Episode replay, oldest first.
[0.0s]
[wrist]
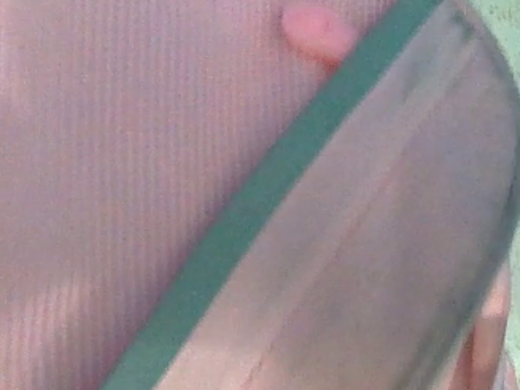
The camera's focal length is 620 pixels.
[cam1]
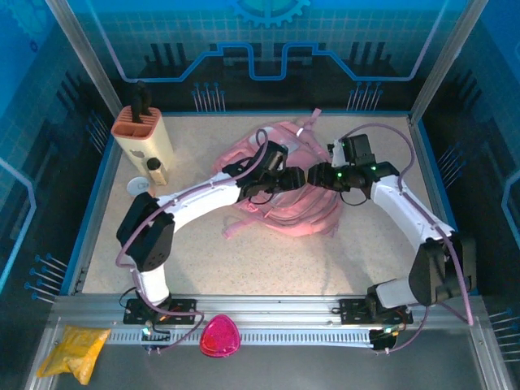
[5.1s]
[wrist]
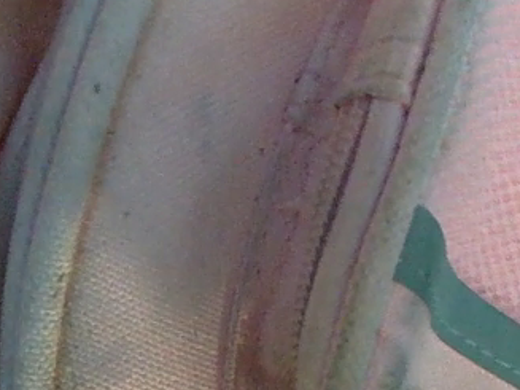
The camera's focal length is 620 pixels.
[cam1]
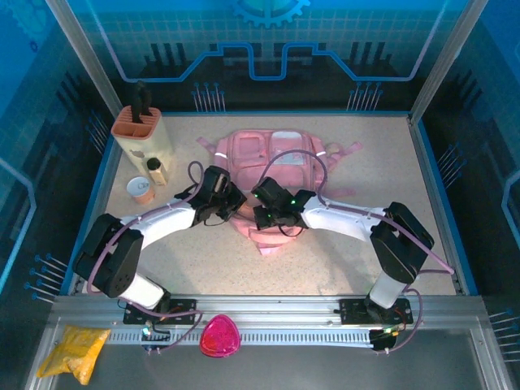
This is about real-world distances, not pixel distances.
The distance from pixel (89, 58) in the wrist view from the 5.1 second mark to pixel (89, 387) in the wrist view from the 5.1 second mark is 1.7 inches.
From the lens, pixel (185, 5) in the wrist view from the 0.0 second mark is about 6.5 inches away.
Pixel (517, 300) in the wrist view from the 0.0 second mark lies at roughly 13.3 inches from the camera.
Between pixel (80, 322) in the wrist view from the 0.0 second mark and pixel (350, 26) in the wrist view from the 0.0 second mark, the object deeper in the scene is pixel (350, 26) in the wrist view from the 0.0 second mark.
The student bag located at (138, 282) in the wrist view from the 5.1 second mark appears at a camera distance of 3.3 inches.
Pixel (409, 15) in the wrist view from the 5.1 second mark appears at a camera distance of 3.3 inches.
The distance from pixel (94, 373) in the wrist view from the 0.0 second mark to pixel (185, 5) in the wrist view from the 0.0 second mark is 3.7 inches.
